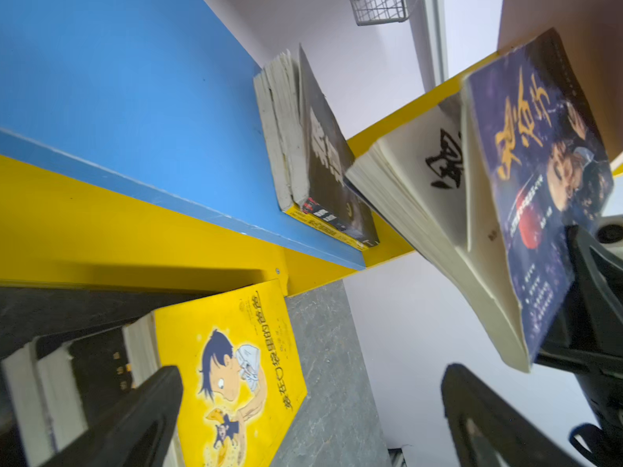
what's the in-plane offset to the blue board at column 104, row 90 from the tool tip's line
Left by 86 mm, then up by 87 mm.

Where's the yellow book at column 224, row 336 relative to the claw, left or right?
Left.

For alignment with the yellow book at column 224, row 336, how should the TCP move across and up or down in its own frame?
Left by 67 mm, then down by 90 mm.

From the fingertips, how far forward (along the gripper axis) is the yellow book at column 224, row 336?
105 mm.

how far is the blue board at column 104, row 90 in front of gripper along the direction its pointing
69 mm.

